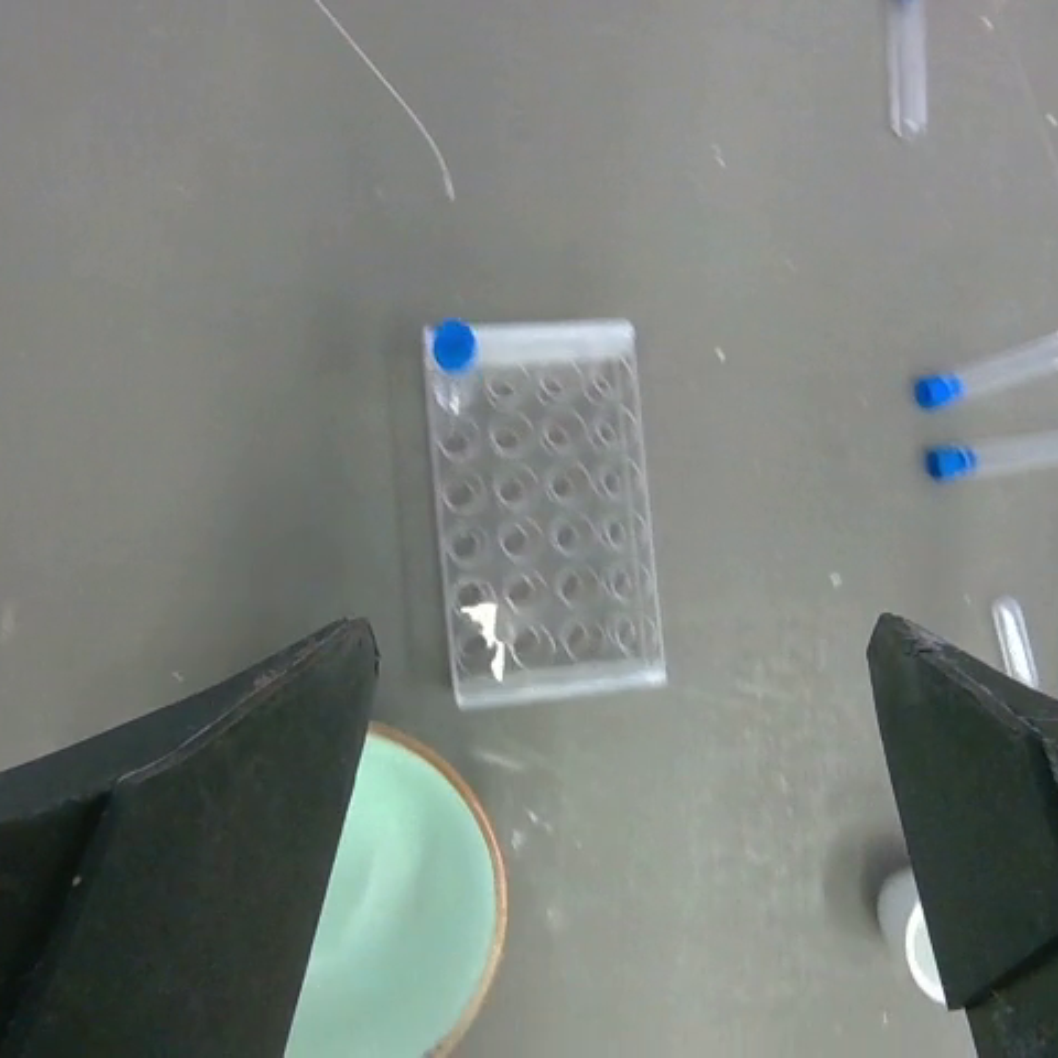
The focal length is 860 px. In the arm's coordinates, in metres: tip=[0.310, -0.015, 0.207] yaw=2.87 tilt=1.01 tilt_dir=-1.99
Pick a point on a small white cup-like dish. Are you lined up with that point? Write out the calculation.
Small white cup-like dish: pixel (898, 904)
Spot straight below the gripper: (515, 636)
Gap right in the image ≈ 0.152 m
Gap up in the image ≈ -0.107 m
Image right, in the arm's axes = (cos(yaw), sin(yaw)) = (cos(2.87), sin(2.87)) = (-0.963, 0.268)
Image up, in the arm's axes = (-sin(yaw), cos(yaw)) = (-0.268, -0.963)
Move = gap right × image right + gap up × image up = 0.152 × (-0.963, 0.268) + (-0.107) × (-0.268, -0.963) = (-0.118, 0.144) m
Target = tip + move = (0.310, -0.015) + (-0.118, 0.144) = (0.192, 0.129) m
Distance to move = √((-0.118)² + 0.144²) = 0.186 m
Lined up (within 0.02 m)? 0.186 ≥ 0.02, so no
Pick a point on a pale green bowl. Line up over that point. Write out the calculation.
Pale green bowl: pixel (408, 946)
Spot straight below the gripper: (515, 636)
Gap right in the image ≈ -0.037 m
Gap up in the image ≈ -0.106 m
Image right, in the arm's axes = (cos(yaw), sin(yaw)) = (cos(2.87), sin(2.87)) = (-0.963, 0.268)
Image up, in the arm's axes = (-sin(yaw), cos(yaw)) = (-0.268, -0.963)
Move = gap right × image right + gap up × image up = -0.037 × (-0.963, 0.268) + (-0.106) × (-0.268, -0.963) = (0.064, 0.092) m
Target = tip + move = (0.310, -0.015) + (0.064, 0.092) = (0.374, 0.077) m
Distance to move = √(0.064² + 0.092²) = 0.112 m
Lined up to begin with (within 0.02 m)? 0.112 ≥ 0.02, so no
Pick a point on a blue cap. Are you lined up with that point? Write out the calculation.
Blue cap: pixel (452, 347)
Spot straight below the gripper: (515, 636)
Gap right in the image ≈ -0.027 m
Gap up in the image ≈ 0.084 m
Image right, in the arm's axes = (cos(yaw), sin(yaw)) = (cos(2.87), sin(2.87)) = (-0.963, 0.268)
Image up, in the arm's axes = (-sin(yaw), cos(yaw)) = (-0.268, -0.963)
Move = gap right × image right + gap up × image up = -0.027 × (-0.963, 0.268) + 0.084 × (-0.268, -0.963) = (0.003, -0.088) m
Target = tip + move = (0.310, -0.015) + (0.003, -0.088) = (0.313, -0.103) m
Distance to move = √(0.003² + (-0.088)²) = 0.088 m
Lined up (within 0.02 m)? 0.088 ≥ 0.02, so no
